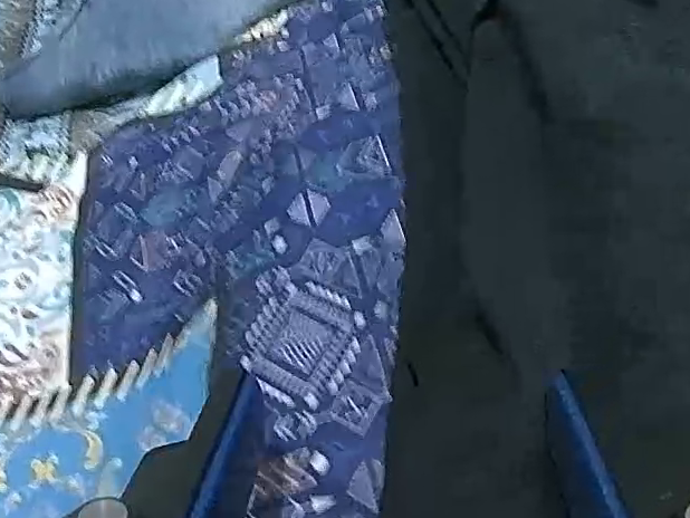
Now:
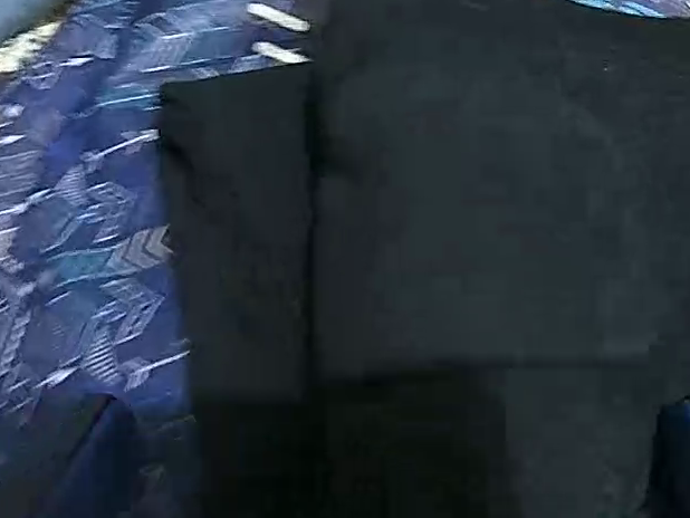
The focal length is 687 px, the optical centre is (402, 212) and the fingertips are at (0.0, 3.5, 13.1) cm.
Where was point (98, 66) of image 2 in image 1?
[342, 7]
